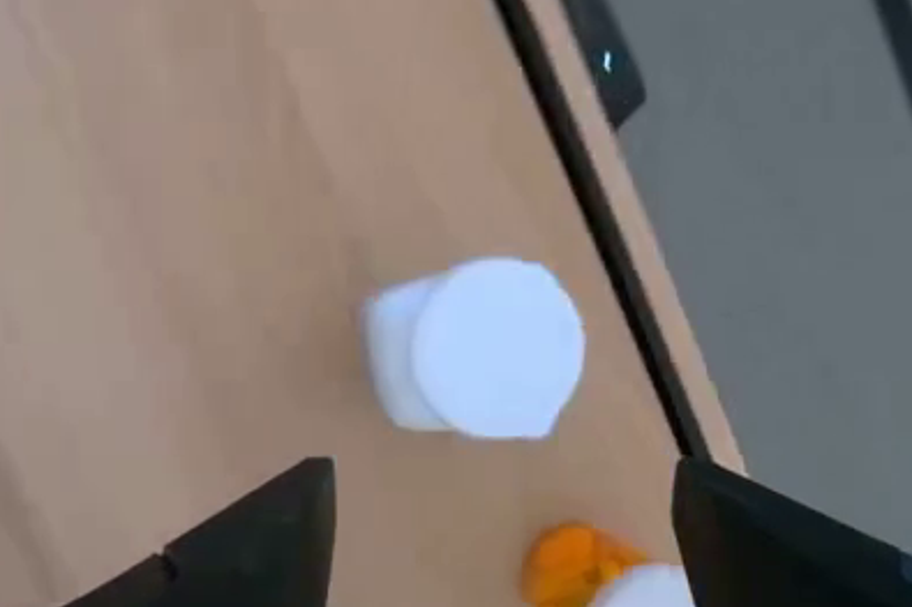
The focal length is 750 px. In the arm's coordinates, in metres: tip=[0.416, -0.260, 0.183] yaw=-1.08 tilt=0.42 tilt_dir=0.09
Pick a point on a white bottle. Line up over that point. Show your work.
White bottle: at (483, 351)
Where the gripper would land: (419, 437)
Offset right in the picture ≈ 0.006 m
Offset up in the picture ≈ 0.022 m
Picture right, in the arm's axes = (cos(yaw), sin(yaw)) = (cos(-1.08), sin(-1.08)) = (0.471, -0.882)
Picture up, in the arm's axes = (-sin(yaw), cos(yaw)) = (0.882, 0.471)
Move = offset right × picture right + offset up × picture up = 0.006 × (0.471, -0.882) + 0.022 × (0.882, 0.471) = (0.022, 0.005) m
New position = tip + move = (0.416, -0.260) + (0.022, 0.005) = (0.438, -0.255) m
Length of the move = √(0.022² + 0.005²) = 0.023 m
Lined up to begin with (within 0.02 m)? 0.023 ≥ 0.02, so no
